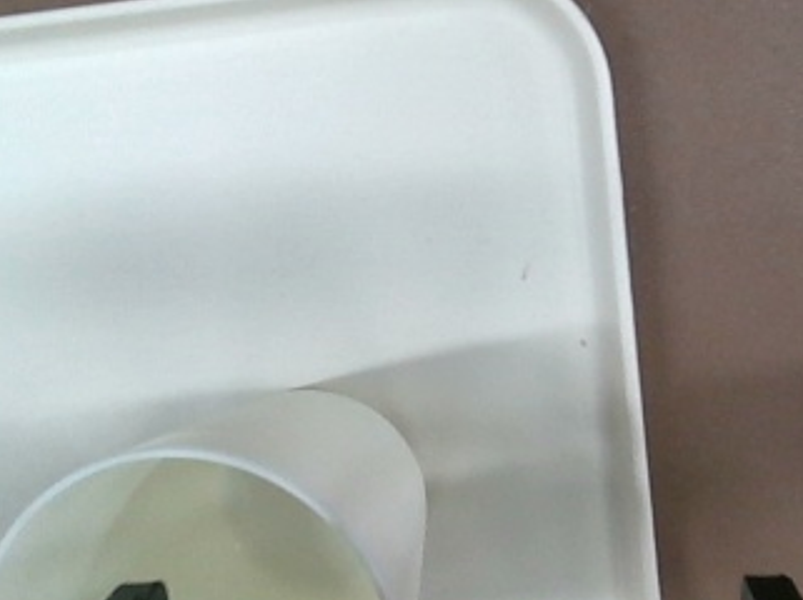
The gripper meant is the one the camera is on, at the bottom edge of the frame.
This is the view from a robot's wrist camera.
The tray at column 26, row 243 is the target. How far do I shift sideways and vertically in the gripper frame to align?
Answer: left: 0.115 m, up: 0.049 m
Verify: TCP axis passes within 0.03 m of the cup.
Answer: no
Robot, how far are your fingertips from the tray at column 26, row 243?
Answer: 0.155 m
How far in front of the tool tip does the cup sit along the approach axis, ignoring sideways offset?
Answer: 0.083 m
